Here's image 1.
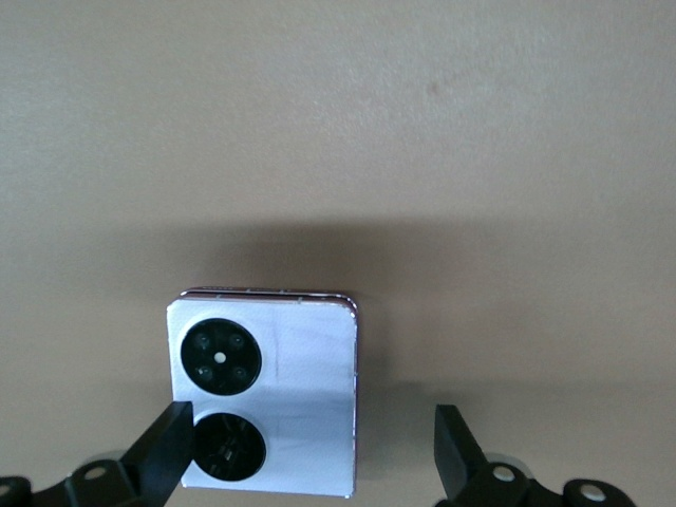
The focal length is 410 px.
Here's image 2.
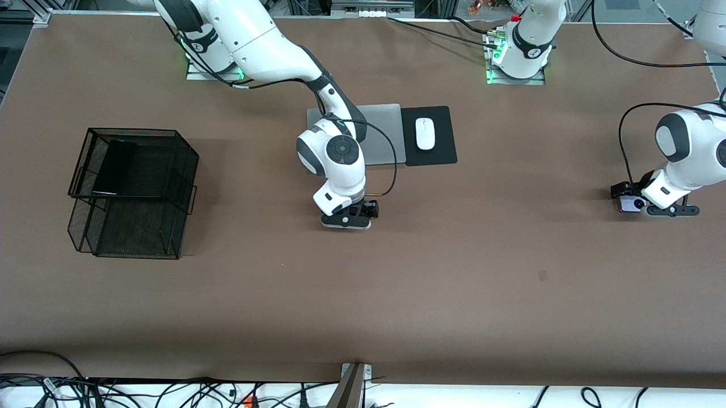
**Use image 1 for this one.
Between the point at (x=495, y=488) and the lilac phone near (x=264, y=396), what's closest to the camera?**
the point at (x=495, y=488)

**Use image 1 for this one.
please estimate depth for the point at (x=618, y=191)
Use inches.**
5.8 in

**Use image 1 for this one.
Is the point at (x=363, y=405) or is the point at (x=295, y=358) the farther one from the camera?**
the point at (x=363, y=405)

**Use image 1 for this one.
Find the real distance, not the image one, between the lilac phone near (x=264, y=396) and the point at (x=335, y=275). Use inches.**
2.1 in

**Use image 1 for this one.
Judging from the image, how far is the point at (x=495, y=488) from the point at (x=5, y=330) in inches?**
8.0 in

